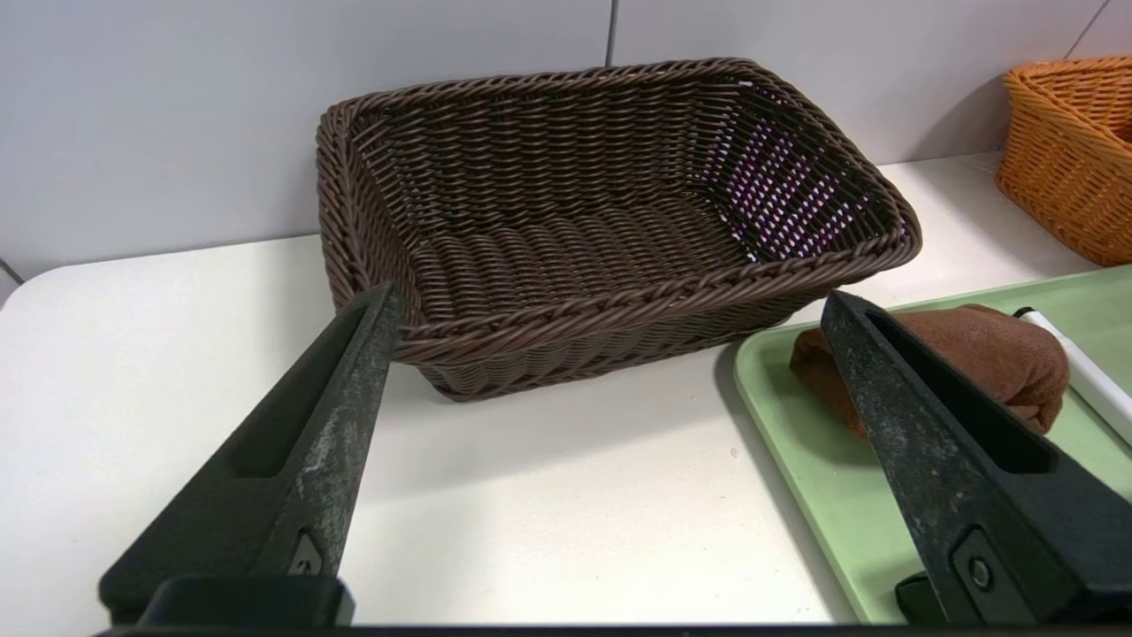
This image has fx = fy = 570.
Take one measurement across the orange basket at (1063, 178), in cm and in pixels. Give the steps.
Actual span ≈ 15.2 cm
Edges: (1063, 60), (1063, 242)
Apparent span = 242 - 60 = 182 px
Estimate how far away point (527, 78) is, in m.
0.36
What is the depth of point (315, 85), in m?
0.33
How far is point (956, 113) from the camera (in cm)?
48.2
